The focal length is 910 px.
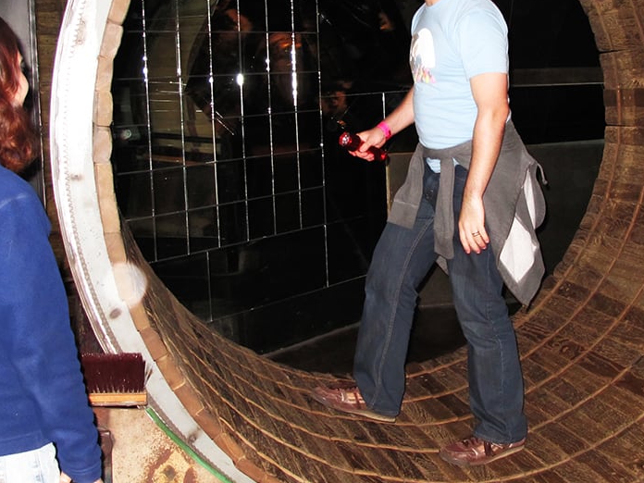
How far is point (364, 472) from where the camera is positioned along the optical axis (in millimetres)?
3177

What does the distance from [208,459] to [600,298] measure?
242cm

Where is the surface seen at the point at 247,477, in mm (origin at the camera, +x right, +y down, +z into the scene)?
(-199, 640, 2579)

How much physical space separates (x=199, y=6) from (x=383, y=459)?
9.00 feet

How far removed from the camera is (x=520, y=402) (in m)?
3.32

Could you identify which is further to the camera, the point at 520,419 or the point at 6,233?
the point at 520,419

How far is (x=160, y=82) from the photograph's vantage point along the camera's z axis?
4842 millimetres

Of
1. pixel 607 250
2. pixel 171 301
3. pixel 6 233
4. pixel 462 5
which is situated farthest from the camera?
pixel 607 250

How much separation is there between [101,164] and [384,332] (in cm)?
146

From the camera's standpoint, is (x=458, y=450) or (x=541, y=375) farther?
(x=541, y=375)

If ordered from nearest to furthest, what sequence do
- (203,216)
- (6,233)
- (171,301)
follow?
1. (6,233)
2. (171,301)
3. (203,216)

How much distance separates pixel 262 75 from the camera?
5.24m

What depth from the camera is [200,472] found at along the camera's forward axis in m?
2.59

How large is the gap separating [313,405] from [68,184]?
1672mm

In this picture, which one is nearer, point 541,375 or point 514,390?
point 514,390

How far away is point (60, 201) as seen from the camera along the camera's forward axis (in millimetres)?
2282

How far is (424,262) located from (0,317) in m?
1.85

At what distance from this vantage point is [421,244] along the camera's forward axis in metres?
3.27

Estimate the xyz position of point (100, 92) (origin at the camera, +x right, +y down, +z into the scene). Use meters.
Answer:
(-0.54, -0.36, 2.23)

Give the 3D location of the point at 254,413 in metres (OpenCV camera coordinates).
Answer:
(-0.22, 0.57, 3.14)

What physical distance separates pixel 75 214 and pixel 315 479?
1154mm

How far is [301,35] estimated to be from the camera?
5374mm

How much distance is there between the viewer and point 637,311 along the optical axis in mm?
4068
